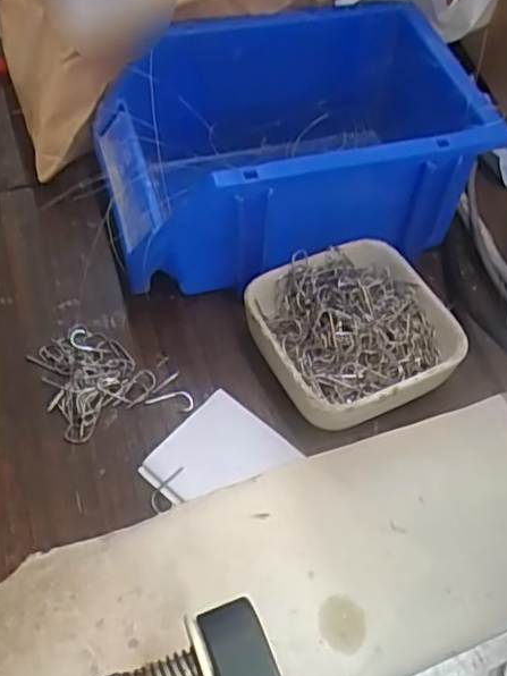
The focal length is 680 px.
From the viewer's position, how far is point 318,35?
1.231 ft

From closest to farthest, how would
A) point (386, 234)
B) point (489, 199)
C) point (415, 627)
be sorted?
point (415, 627)
point (386, 234)
point (489, 199)

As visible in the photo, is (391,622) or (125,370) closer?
(391,622)

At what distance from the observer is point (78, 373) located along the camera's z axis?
0.316 meters

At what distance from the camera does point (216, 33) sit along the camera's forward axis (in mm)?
352

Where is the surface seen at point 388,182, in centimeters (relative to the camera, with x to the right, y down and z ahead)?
(6.2, -7.1, 31.3)

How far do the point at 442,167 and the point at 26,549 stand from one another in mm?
242

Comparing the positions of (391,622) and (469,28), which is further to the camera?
(469,28)

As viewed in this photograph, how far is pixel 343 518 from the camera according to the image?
27.5 centimetres

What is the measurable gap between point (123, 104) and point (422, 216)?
0.164 m

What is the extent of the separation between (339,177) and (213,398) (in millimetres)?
112

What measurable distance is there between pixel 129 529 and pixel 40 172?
20.7 cm

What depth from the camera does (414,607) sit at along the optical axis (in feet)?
0.841

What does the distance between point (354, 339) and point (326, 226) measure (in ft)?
0.198

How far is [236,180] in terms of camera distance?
11.35 inches

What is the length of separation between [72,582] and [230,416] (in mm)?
95

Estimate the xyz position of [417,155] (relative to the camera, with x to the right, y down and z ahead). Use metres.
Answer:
(0.073, -0.080, 0.304)

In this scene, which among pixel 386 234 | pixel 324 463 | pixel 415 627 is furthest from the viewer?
pixel 386 234

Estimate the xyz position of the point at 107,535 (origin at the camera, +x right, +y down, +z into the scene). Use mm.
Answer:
(-59, 80, 271)

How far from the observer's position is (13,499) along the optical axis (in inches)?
11.06

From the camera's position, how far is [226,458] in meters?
0.289

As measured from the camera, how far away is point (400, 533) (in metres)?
0.272

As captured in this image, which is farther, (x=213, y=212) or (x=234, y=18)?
(x=234, y=18)
